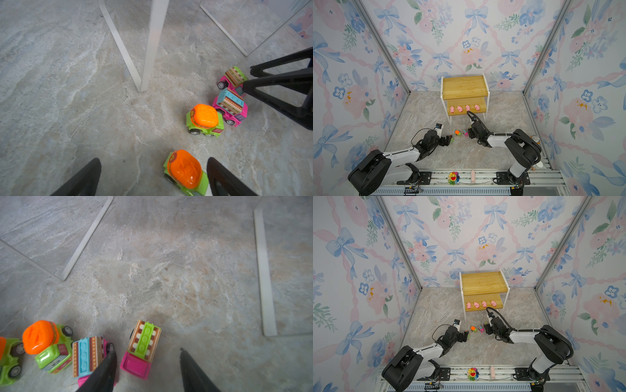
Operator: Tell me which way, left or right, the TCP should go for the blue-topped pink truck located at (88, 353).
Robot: left
